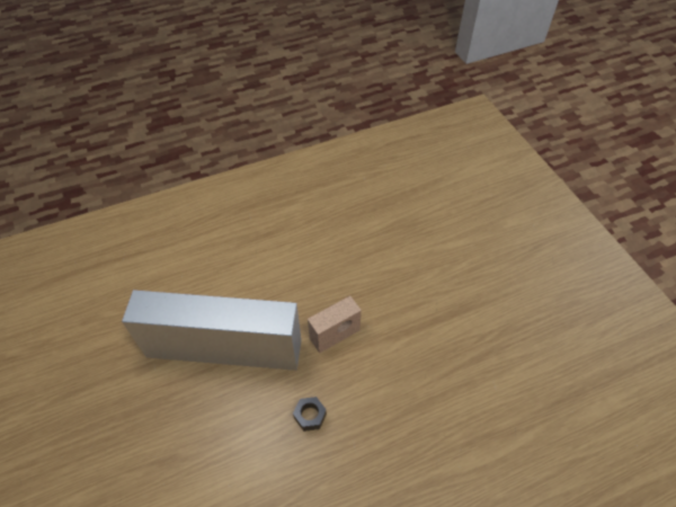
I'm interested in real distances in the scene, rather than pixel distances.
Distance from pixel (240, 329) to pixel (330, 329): 0.128 m
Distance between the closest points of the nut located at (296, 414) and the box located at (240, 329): 0.050 m
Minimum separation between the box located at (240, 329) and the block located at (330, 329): 0.012 m
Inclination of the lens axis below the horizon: 53 deg
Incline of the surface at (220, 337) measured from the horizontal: 90 deg
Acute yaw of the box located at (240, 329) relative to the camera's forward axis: 84 deg
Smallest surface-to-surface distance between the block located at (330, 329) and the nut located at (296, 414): 0.074 m
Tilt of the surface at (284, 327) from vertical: 90 deg
